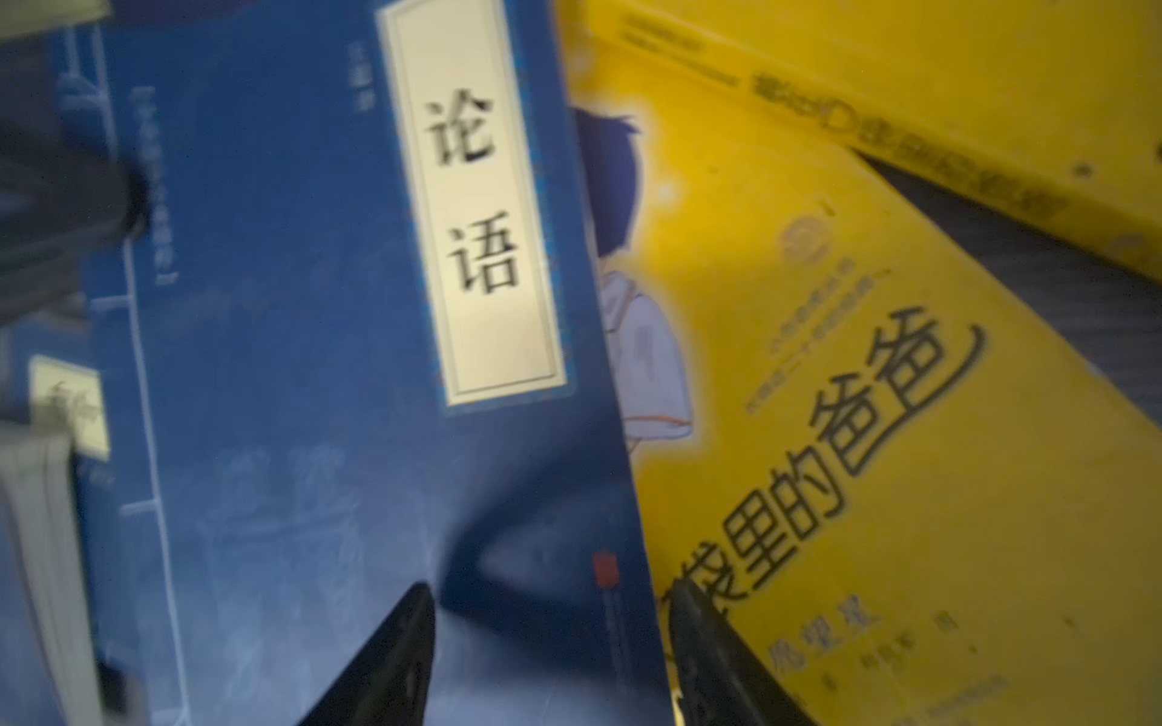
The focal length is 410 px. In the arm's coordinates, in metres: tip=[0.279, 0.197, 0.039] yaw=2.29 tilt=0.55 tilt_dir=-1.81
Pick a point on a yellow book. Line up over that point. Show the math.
Yellow book: at (1006, 97)
Going straight down, the gripper lands at: (550, 599)
Gap right in the picture ≈ 0.084 m
Gap up in the picture ≈ 0.096 m
Picture right, in the arm's axes = (cos(yaw), sin(yaw)) = (cos(2.29), sin(2.29)) = (-0.659, 0.752)
Picture up, in the arm's axes = (-sin(yaw), cos(yaw)) = (-0.752, -0.659)
Move = gap right × picture right + gap up × picture up = 0.084 × (-0.659, 0.752) + 0.096 × (-0.752, -0.659) = (-0.128, 0.000) m
Goal = tip + move = (0.279, 0.197) + (-0.128, 0.000) = (0.151, 0.197) m
Distance to move = √((-0.128)² + 0.000²) = 0.128 m
Already lined up (within 0.02 m)? 0.128 ≥ 0.02, so no
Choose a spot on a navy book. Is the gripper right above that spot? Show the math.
Navy book: at (348, 336)
Going straight down, the gripper lands at: (550, 599)
Gap right in the picture ≈ -0.049 m
Gap up in the picture ≈ 0.058 m
Picture right, in the arm's axes = (cos(yaw), sin(yaw)) = (cos(2.29), sin(2.29)) = (-0.659, 0.752)
Picture up, in the arm's axes = (-sin(yaw), cos(yaw)) = (-0.752, -0.659)
Move = gap right × picture right + gap up × picture up = -0.049 × (-0.659, 0.752) + 0.058 × (-0.752, -0.659) = (-0.011, -0.075) m
Goal = tip + move = (0.279, 0.197) + (-0.011, -0.075) = (0.268, 0.122) m
Distance to move = √((-0.011)² + (-0.075)²) = 0.076 m
Lined up (within 0.02 m)? 0.076 ≥ 0.02, so no
